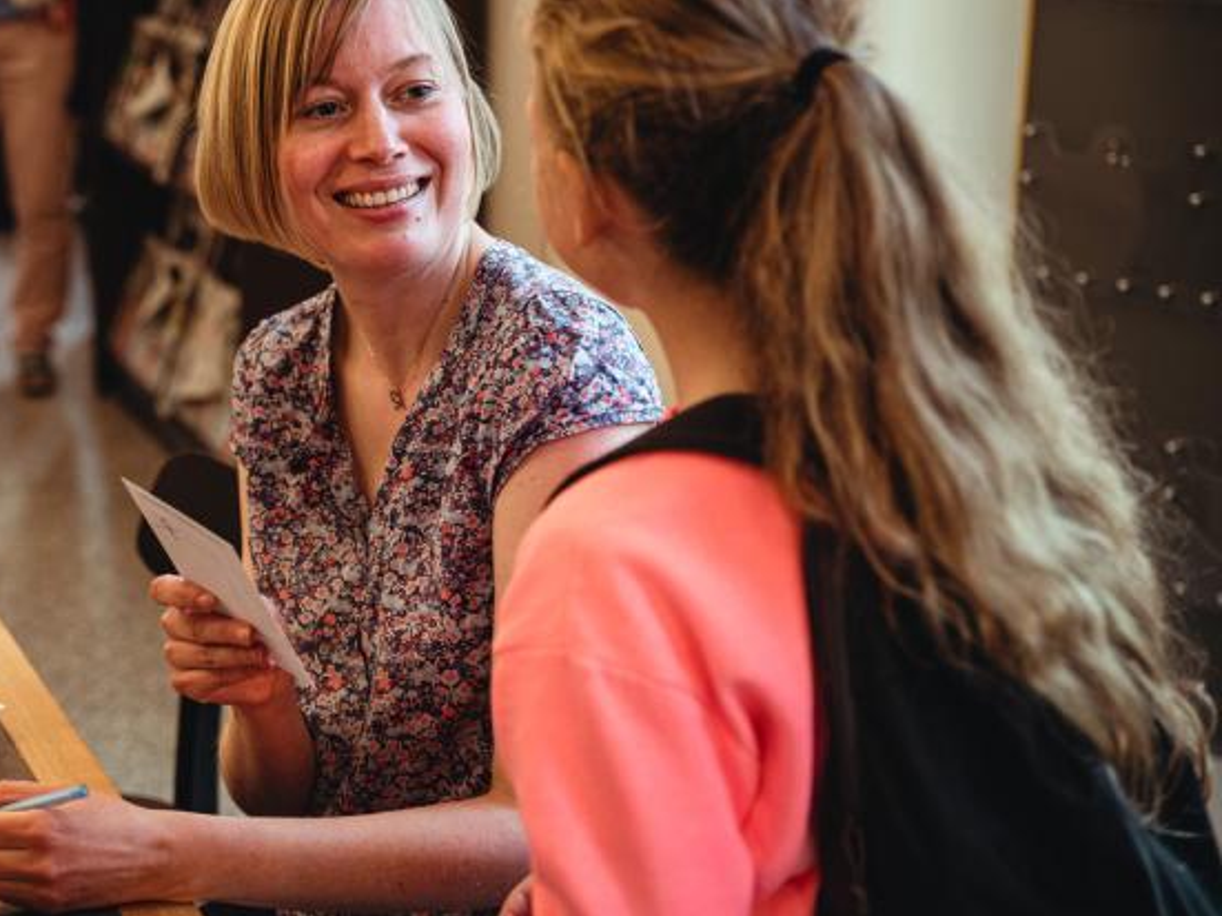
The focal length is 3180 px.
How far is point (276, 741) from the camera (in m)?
2.222
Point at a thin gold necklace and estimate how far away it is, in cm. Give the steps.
Position in the image: (424, 336)
Opposite edges: (387, 389), (471, 245)
Size in pixels = √((471 − 387)² + (389 − 245)²) = 167 px
True size ≈ 11.9 cm
Depth = focal length × true size / size in pixels = 3180 × 11.9 / 167 = 226.6 cm
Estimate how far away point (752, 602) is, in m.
1.782
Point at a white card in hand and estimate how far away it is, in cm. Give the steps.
Position in the image: (216, 575)
Opposite edges: (123, 477), (309, 684)
Size in pixels = √((309 − 123)² + (684 − 477)²) = 278 px
True size ≈ 18.4 cm
Depth = focal length × true size / size in pixels = 3180 × 18.4 / 278 = 210.5 cm
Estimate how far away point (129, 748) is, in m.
3.259
